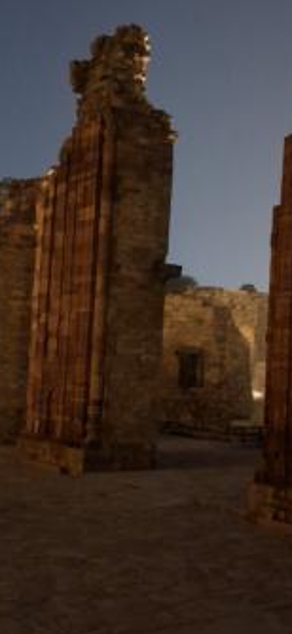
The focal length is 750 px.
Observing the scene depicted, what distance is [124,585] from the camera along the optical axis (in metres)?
6.00

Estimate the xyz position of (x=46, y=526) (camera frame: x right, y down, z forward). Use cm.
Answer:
(-115, 242, 857)

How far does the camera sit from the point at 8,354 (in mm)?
19893

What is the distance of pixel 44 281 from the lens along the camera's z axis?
1614 centimetres

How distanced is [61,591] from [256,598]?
1.53 meters

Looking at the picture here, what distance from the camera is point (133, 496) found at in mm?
11138

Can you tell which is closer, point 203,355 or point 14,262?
point 14,262

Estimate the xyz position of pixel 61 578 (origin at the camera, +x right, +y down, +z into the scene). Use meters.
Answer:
(-0.71, 2.18, 6.19)

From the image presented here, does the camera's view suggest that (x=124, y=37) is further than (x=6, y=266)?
No

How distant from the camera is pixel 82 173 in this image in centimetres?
1532

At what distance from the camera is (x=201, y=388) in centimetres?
2796

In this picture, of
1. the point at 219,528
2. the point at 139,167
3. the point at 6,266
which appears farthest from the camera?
the point at 6,266

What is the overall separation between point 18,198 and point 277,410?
12.9 m

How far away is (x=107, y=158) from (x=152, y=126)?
125cm

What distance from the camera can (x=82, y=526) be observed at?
8603 mm

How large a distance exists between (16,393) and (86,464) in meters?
6.55

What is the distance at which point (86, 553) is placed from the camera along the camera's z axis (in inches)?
282

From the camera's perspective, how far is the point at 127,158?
1498 cm

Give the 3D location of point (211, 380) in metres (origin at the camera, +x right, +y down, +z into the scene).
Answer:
(2.47, 2.40, 28.14)

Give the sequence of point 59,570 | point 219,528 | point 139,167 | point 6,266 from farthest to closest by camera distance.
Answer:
point 6,266 > point 139,167 > point 219,528 > point 59,570

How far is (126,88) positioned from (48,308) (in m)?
4.81

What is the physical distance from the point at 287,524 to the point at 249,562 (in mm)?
1909

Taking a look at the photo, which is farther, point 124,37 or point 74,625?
point 124,37
